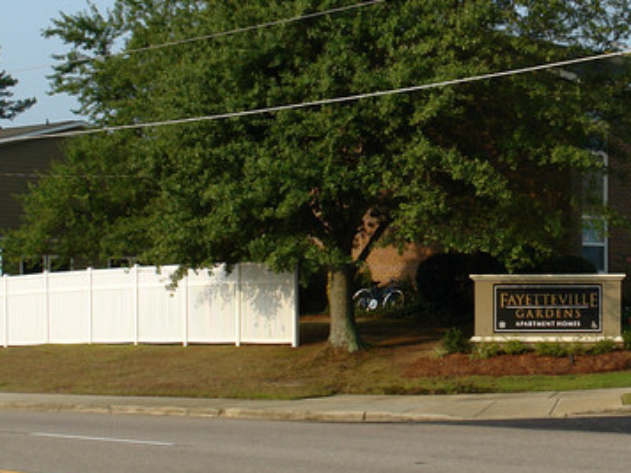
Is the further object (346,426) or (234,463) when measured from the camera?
(346,426)

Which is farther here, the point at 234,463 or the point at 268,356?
the point at 268,356

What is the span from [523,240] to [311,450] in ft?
37.6

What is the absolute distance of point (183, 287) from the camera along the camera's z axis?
116ft

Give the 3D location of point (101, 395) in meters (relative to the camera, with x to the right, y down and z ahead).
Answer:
(-4.10, 3.13, 28.84)

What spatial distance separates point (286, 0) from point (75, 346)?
1408 centimetres

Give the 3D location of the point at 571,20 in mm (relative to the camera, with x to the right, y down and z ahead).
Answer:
(5412, -4610, 29084)

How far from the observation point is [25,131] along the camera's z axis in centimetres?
5852

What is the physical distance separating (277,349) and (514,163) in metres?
7.29

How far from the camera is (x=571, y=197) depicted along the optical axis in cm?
3131

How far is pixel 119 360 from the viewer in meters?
34.1

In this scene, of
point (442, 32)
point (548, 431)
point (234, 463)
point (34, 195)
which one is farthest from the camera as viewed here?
point (34, 195)

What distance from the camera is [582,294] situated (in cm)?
2852

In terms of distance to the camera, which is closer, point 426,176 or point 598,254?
point 426,176

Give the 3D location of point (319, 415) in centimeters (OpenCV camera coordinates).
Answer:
(11, 294, 2335)

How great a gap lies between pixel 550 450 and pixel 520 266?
1532 cm

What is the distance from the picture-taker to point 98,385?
3076cm

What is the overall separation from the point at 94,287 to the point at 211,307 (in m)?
4.73

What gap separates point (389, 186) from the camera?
27642 millimetres

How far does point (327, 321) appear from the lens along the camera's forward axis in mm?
36519

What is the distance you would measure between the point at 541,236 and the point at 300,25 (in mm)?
6510

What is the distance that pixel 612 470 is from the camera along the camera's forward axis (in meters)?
14.2

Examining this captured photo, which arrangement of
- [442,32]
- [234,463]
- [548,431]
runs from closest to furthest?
[234,463]
[548,431]
[442,32]
